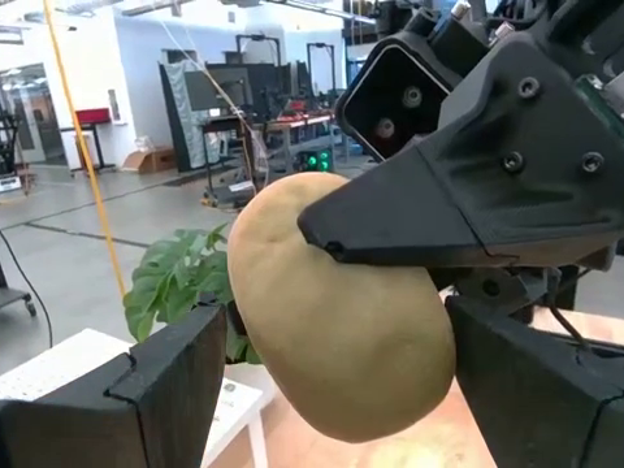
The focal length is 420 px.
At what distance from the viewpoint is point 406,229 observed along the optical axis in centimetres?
9.3

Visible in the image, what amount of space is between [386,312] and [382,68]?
0.121 meters

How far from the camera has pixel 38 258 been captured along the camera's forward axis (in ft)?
11.476

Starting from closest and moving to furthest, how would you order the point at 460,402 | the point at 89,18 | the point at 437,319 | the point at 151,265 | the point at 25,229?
the point at 437,319, the point at 151,265, the point at 460,402, the point at 25,229, the point at 89,18

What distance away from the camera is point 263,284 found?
9.8 cm

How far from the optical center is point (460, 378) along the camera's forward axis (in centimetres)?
9.8

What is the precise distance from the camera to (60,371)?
0.355 metres

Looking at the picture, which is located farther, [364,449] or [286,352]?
[364,449]

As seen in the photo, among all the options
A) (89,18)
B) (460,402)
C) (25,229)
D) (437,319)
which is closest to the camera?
(437,319)

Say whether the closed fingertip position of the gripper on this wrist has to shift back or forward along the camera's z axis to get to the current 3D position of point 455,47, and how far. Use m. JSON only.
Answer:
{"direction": "forward", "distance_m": 0.058}

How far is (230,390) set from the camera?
317 millimetres

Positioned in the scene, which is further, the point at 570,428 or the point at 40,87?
the point at 40,87

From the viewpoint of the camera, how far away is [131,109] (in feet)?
19.416

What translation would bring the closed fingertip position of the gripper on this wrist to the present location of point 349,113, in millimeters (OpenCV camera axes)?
(11, -73, 78)

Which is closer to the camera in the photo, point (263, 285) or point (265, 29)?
point (263, 285)

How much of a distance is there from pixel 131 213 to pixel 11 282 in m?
1.631

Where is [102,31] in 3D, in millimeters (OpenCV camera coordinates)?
(-2866, -2757, 5589)

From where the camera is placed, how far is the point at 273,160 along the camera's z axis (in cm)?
497.6

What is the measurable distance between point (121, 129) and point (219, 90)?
247.4 centimetres

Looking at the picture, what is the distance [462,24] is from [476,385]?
0.455 feet

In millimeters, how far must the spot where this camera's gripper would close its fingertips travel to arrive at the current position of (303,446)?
384

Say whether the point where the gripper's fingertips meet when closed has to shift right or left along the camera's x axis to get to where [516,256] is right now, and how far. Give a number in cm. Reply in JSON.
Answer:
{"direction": "right", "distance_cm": 4.3}

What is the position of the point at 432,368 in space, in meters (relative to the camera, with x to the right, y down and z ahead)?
(0.025, 0.028, 0.090)

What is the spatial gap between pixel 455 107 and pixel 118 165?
6.889m

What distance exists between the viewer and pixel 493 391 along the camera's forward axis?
85 mm

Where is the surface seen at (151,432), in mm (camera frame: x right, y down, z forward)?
(-25, 30, 63)
